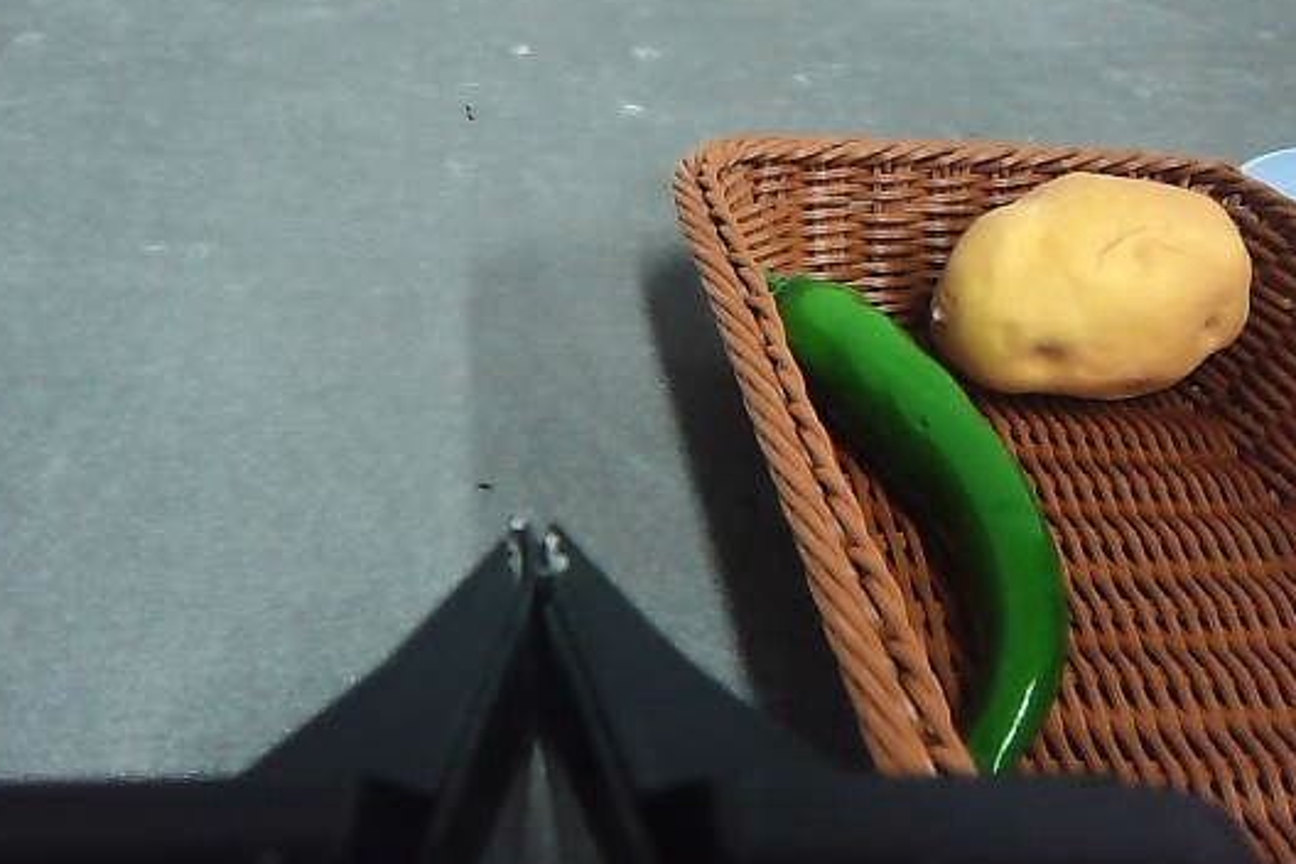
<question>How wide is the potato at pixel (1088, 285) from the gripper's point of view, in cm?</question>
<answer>It measures about 8.5cm.</answer>
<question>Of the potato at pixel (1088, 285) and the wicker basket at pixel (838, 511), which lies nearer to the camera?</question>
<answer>Looks like the wicker basket.</answer>
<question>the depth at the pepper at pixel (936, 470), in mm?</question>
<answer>The camera is 276mm from the pepper at pixel (936, 470).</answer>
